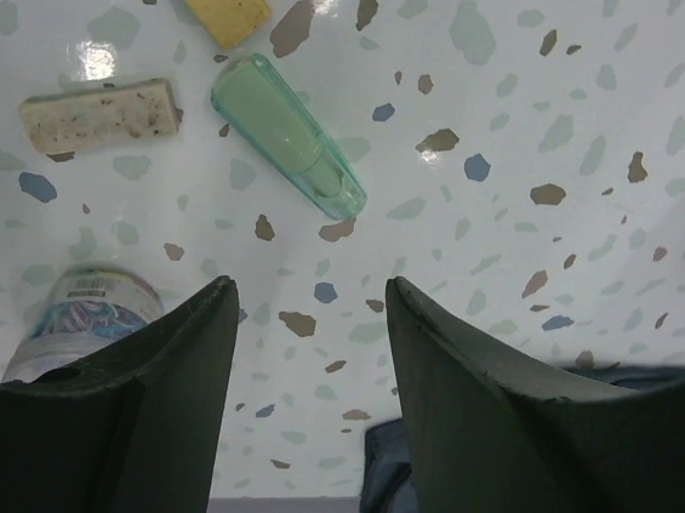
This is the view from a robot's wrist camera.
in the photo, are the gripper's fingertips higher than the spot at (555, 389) Yes.
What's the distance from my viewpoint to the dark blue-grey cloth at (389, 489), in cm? Its depth is about 37 cm.
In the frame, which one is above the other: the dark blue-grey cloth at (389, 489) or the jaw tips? In the frame, the jaw tips are above the dark blue-grey cloth at (389, 489).
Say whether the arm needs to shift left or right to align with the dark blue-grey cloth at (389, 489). Hmm, right.
